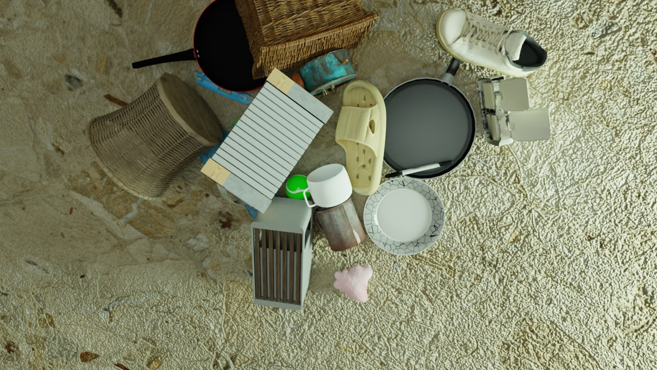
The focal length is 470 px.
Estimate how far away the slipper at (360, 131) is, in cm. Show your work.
Edge pixels: (365, 80), (357, 193)
Actual span across the line of sight ≈ 25.0 cm
Span in the image = sqrt((365 - 357)^2 + (193 - 80)^2) = 113 px
Depth = focal length * actual span / span in the image = 470 * 25.0 / 113 = 104.0 cm
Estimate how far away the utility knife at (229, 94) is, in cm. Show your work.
Edge pixels: (193, 75), (251, 102)
Actual span across the line of sight ≈ 15.1 cm
Span in the image = sqrt((251 - 193)^2 + (102 - 75)^2) = 64 px
Depth = focal length * actual span / span in the image = 470 * 15.1 / 64 = 110.9 cm
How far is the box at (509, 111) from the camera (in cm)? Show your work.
Edge pixels: (481, 111), (548, 111)
Actual span across the line of sight ≈ 13.7 cm
Span in the image = 548 - 481 = 67 px
Depth = focal length * actual span / span in the image = 470 * 13.7 / 67 = 96.1 cm
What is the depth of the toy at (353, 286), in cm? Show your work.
Edge pixels: (334, 274), (372, 274)
Actual span across the line of sight ≈ 9.3 cm
Span in the image = 372 - 334 = 38 px
Depth = focal length * actual span / span in the image = 470 * 9.3 / 38 = 115.0 cm
